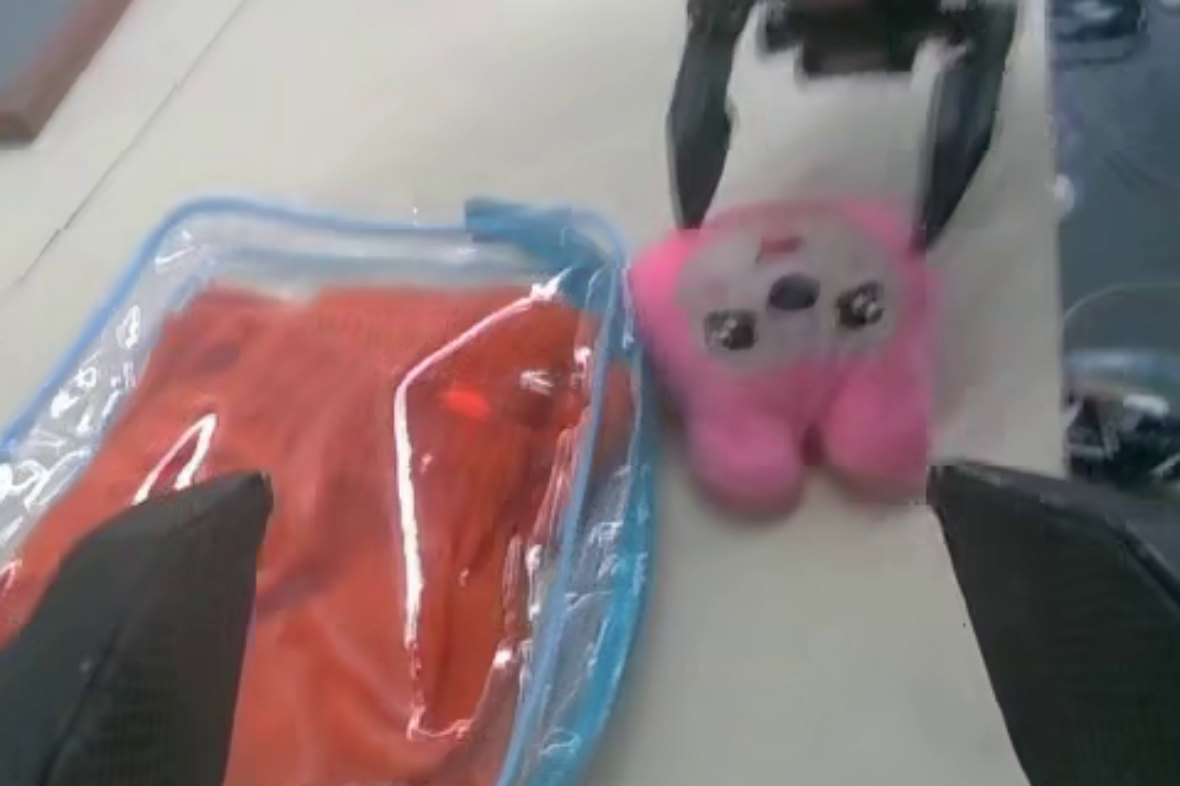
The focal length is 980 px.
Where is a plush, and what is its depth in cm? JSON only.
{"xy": [784, 314], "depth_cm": 29.2}
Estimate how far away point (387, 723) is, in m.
0.244
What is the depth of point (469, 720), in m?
0.246
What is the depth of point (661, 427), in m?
0.308
